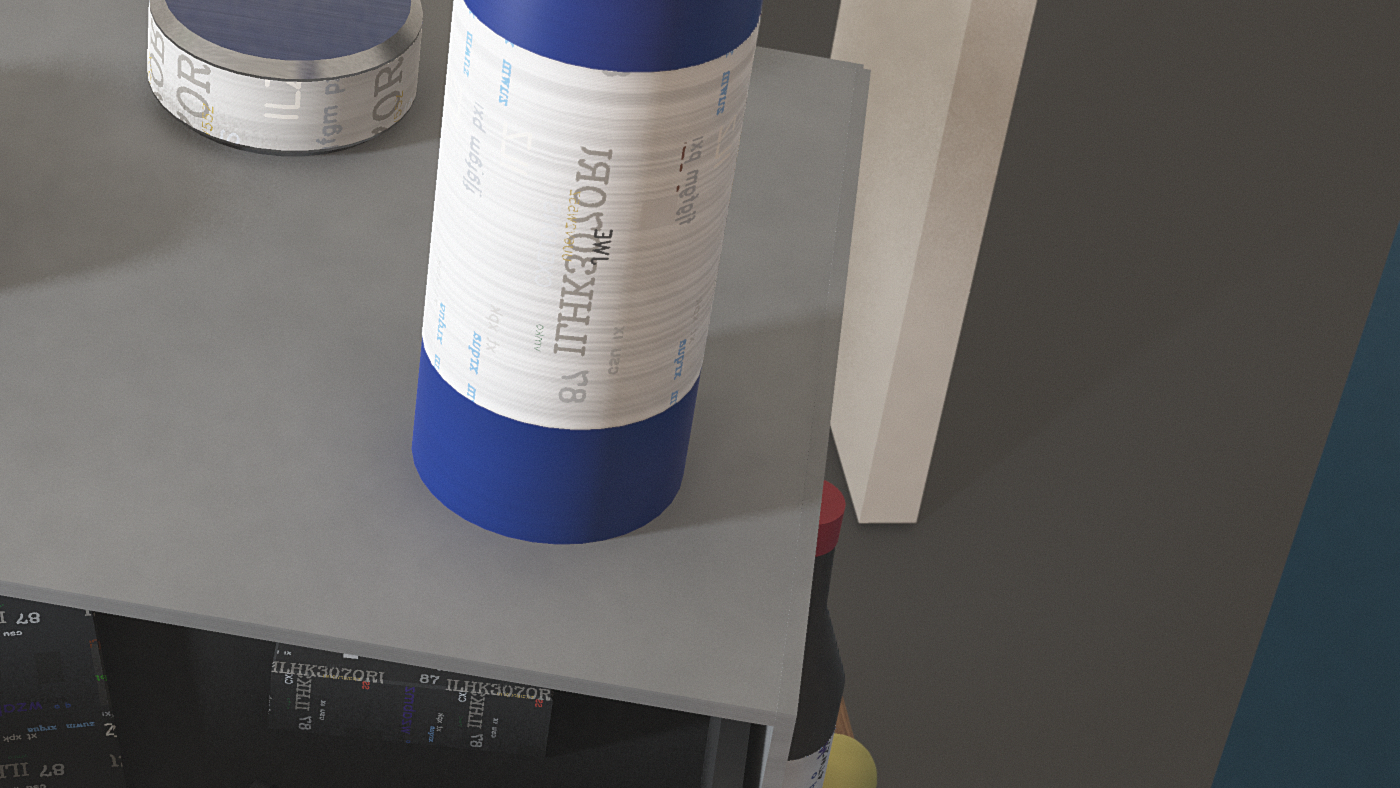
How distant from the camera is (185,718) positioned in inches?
37.61

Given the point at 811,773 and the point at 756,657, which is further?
the point at 811,773

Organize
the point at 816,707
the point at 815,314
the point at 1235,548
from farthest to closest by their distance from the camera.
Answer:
the point at 1235,548, the point at 816,707, the point at 815,314

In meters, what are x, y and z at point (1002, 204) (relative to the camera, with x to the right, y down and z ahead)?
(0.310, -0.194, 3.129)

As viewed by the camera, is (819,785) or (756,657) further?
(819,785)

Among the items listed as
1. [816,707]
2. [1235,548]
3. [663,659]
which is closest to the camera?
[663,659]

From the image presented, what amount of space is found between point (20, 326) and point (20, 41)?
0.491ft

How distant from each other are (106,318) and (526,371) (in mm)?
152

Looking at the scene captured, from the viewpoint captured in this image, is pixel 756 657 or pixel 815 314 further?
pixel 815 314

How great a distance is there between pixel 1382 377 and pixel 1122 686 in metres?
1.166

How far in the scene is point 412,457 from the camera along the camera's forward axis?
0.839 metres

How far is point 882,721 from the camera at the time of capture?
2504 mm

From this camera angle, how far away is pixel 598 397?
78.8 cm

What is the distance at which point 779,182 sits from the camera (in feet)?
3.179

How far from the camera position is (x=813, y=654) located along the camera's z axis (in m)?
1.232

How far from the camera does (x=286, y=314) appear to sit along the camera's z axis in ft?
2.893

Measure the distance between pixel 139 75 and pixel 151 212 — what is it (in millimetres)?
75

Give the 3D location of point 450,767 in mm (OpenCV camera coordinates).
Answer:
(-78, 117, 954)

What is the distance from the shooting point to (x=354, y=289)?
2.938 ft

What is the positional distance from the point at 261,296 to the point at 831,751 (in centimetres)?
55.0

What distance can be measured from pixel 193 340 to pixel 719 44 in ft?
0.690

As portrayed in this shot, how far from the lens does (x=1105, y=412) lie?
2874 mm

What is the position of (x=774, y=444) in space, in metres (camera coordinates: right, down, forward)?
(0.021, 0.014, 0.864)
